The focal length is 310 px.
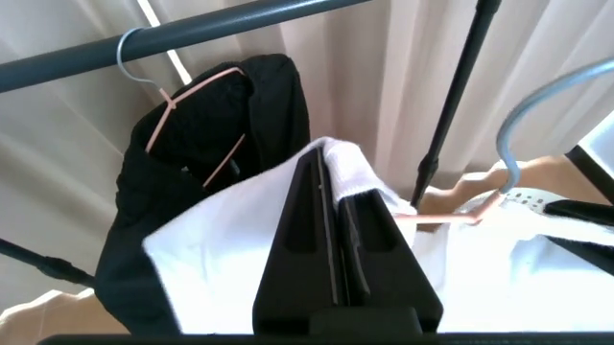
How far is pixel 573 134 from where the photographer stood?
1.263 metres

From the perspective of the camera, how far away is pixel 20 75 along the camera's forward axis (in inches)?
11.45

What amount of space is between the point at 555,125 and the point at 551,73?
41.0 centimetres

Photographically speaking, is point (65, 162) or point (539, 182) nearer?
point (65, 162)

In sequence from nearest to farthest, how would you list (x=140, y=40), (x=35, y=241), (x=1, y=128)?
1. (x=140, y=40)
2. (x=1, y=128)
3. (x=35, y=241)

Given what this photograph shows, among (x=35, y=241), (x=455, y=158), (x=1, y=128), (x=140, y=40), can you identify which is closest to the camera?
(x=140, y=40)

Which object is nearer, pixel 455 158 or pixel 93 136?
pixel 93 136

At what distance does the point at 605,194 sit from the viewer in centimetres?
125.4

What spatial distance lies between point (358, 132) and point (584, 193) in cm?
110.2

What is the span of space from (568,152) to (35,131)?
6.135ft

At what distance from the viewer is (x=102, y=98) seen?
1.787ft

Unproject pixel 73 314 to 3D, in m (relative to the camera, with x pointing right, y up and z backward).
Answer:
(-0.955, -0.586, -1.257)

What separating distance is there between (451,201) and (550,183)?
1.380ft

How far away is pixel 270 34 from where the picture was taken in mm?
585

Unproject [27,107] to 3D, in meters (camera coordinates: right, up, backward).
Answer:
(-0.475, 0.111, -0.522)

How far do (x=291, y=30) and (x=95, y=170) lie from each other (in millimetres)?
526

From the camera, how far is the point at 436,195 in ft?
4.590

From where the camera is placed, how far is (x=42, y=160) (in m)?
0.625

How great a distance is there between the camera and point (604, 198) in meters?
1.262

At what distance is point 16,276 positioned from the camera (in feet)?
3.340

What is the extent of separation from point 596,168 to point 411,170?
2.660ft

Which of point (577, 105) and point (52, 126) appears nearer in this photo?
point (52, 126)

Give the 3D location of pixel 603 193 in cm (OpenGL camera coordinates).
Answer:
(122.5, -8.4, -126.1)
